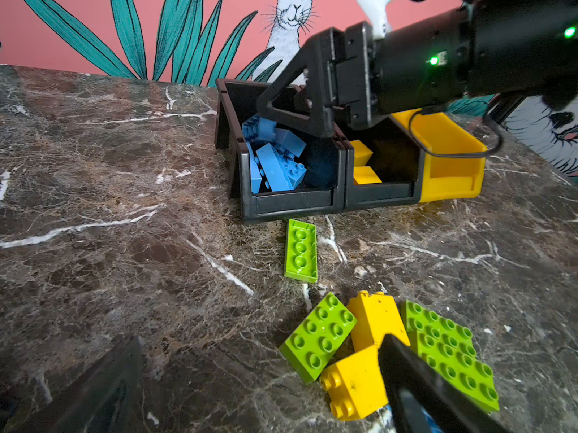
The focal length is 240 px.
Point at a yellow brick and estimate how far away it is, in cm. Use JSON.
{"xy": [363, 152], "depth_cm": 35.5}
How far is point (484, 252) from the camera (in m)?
0.324
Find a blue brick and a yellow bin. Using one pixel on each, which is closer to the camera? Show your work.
Blue brick: pixel (289, 140), depth ≈ 30.3 cm
Yellow bin: pixel (462, 181), depth ≈ 34.5 cm
Comparison: 30.3 < 34.5
Closer: blue brick
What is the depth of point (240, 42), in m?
0.456
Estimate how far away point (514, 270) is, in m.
0.315
